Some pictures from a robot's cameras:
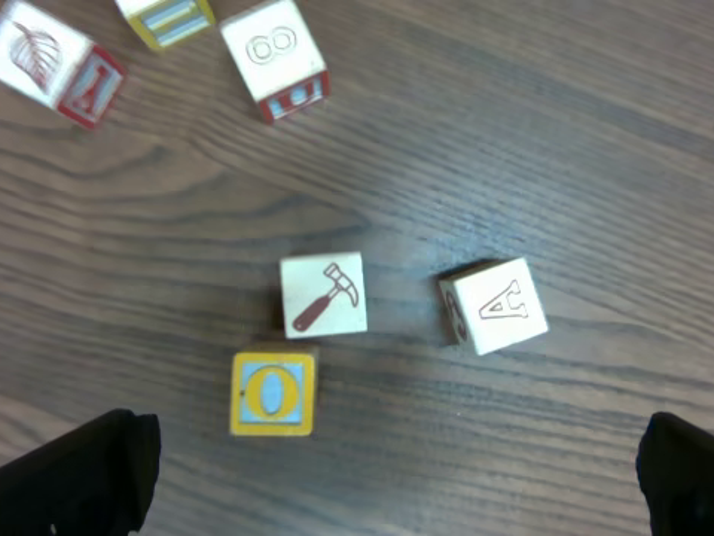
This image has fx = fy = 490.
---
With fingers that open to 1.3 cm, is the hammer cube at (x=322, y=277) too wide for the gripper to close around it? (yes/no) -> yes
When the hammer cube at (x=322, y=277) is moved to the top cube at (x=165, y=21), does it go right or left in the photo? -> left
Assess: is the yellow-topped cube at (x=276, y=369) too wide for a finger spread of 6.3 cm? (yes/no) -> no
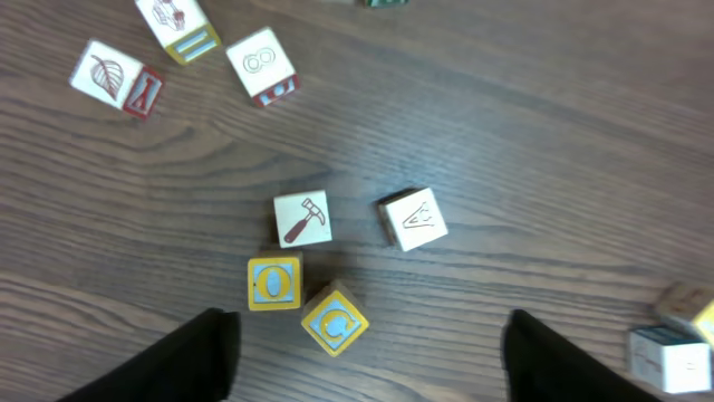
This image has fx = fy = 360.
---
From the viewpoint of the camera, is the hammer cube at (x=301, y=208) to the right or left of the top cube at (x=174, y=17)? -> right
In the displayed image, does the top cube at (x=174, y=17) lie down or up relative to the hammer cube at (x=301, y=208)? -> up
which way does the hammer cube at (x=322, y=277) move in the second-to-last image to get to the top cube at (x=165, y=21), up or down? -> up
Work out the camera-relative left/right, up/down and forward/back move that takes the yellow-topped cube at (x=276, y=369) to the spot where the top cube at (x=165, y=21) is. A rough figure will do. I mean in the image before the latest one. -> 5 cm left, 13 cm up, 1 cm forward
